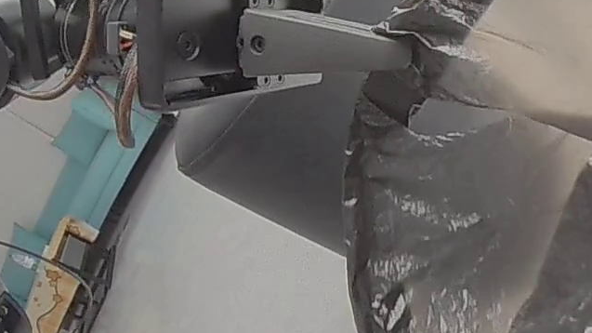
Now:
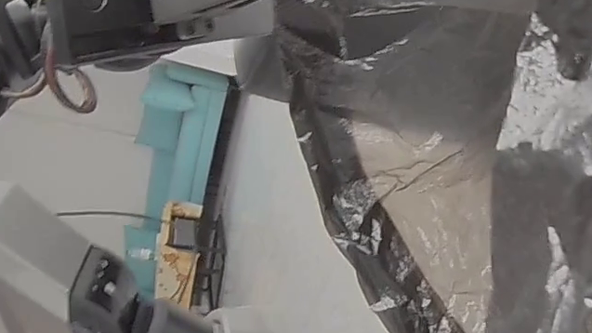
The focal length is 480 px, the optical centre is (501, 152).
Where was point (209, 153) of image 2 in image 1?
[120, 181]
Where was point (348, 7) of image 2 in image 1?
moved
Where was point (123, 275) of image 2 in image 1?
[19, 324]
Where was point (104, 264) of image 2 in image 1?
[6, 311]
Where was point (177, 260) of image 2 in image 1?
[58, 280]
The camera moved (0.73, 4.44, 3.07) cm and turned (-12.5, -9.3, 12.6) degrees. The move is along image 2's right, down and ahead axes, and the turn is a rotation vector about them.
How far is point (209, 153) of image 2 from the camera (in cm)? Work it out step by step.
In image 1: (120, 181)
Lens distortion: too large to triangulate
Depth by eye ≈ 335.7 cm
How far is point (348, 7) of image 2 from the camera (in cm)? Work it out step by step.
In image 1: it moved, so can't triangulate
Depth by eye ≈ 14.7 cm
